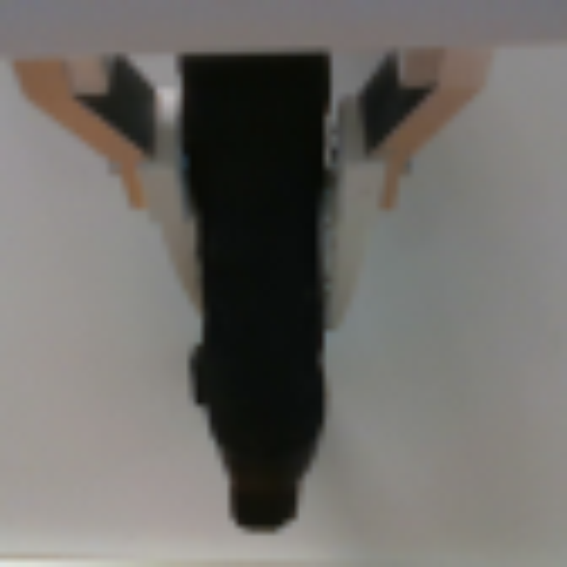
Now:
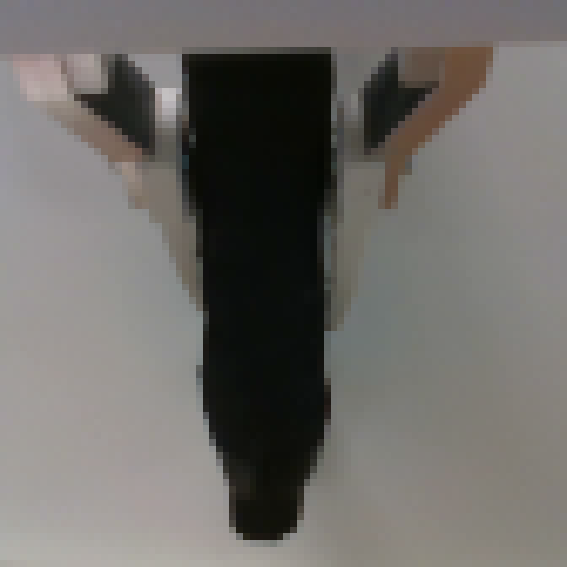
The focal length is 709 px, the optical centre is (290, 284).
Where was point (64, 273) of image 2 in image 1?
out of view
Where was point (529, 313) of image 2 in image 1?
out of view
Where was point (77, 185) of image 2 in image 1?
out of view
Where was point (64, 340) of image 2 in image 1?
out of view
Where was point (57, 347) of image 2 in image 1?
out of view
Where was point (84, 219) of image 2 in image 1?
out of view
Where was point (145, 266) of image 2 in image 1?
out of view
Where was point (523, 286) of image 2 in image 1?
out of view
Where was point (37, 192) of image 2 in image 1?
out of view
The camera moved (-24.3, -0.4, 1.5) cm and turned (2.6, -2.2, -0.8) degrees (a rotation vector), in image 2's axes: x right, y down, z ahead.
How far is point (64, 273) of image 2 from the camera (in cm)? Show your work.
In image 1: out of view, so can't triangulate
Depth by eye ≈ 26.8 cm
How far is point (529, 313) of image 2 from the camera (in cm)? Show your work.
In image 1: out of view, so can't triangulate
Depth by eye ≈ 27.6 cm
